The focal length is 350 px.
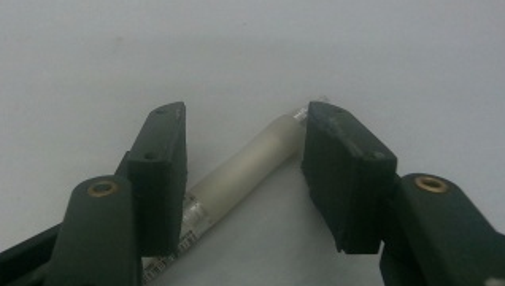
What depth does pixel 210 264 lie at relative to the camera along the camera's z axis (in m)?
0.093

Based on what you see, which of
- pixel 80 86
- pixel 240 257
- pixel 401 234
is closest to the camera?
pixel 401 234

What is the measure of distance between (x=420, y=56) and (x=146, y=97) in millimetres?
102

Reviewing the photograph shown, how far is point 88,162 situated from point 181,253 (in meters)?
0.042

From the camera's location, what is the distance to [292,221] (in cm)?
10.1

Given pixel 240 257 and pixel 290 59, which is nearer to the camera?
pixel 240 257

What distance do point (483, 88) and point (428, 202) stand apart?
86 mm

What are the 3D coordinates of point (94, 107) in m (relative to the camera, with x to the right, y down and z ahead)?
(-0.054, -0.012, 0.114)

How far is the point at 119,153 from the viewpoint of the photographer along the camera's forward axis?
0.349 feet

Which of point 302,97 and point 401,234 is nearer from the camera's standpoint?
point 401,234

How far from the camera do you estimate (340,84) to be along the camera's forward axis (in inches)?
4.93

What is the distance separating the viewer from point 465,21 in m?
0.144

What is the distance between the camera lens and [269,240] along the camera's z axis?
9.8 centimetres

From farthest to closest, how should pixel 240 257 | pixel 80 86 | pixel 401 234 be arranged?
1. pixel 80 86
2. pixel 240 257
3. pixel 401 234

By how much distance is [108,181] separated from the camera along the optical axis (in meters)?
0.070

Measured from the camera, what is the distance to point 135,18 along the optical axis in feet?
0.439

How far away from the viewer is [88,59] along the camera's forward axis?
0.123 meters

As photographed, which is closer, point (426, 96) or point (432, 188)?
point (432, 188)

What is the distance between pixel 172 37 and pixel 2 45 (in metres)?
0.066

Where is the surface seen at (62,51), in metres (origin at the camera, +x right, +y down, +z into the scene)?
(-0.072, -0.035, 0.124)

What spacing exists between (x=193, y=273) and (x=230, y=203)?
2.1 cm

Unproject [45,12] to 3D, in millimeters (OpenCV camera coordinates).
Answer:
(-85, -54, 132)
